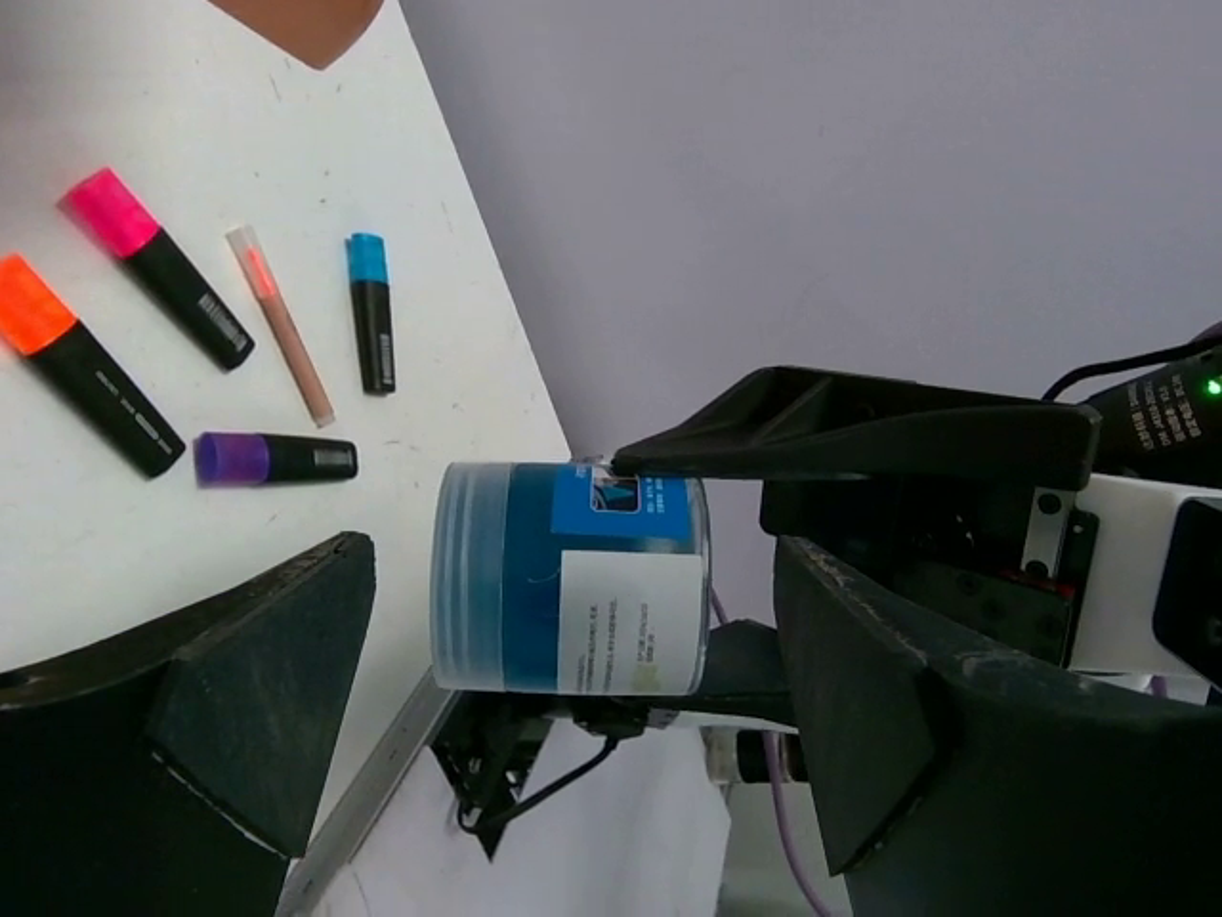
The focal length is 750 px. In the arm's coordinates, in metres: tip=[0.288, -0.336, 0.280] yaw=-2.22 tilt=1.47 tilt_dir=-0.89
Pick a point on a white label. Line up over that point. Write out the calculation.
White label: pixel (631, 606)
Spot straight below the gripper: left of the image
Offset right in the image ~ 0.040 m
Offset up in the image ~ -0.002 m
Image right, in the arm's axes = (cos(yaw), sin(yaw)) = (cos(-2.22), sin(-2.22)) = (-0.605, -0.797)
Image up, in the arm's axes = (-sin(yaw), cos(yaw)) = (0.797, -0.605)
Move = offset right * image right + offset up * image up = 0.040 * (-0.605, -0.797) + (-0.002) * (0.797, -0.605) = (-0.026, -0.031) m
Target = tip + move = (0.288, -0.336) + (-0.026, -0.031) = (0.262, -0.367) m
Distance to move = sqrt((-0.026)**2 + (-0.031)**2) = 0.040 m
Lined up already (within 0.02 m)? 0.040 >= 0.02, so no
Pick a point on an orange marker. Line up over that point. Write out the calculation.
Orange marker: pixel (44, 333)
Spot straight below the gripper: left of the image
Offset right in the image ~ 0.007 m
Offset up in the image ~ 0.126 m
Image right, in the arm's axes = (cos(yaw), sin(yaw)) = (cos(-2.22), sin(-2.22)) = (-0.605, -0.797)
Image up, in the arm's axes = (-sin(yaw), cos(yaw)) = (0.797, -0.605)
Move = offset right * image right + offset up * image up = 0.007 * (-0.605, -0.797) + 0.126 * (0.797, -0.605) = (0.096, -0.082) m
Target = tip + move = (0.288, -0.336) + (0.096, -0.082) = (0.384, -0.418) m
Distance to move = sqrt(0.096**2 + (-0.082)**2) = 0.126 m
Lined up already (within 0.02 m)? 0.126 >= 0.02, so no
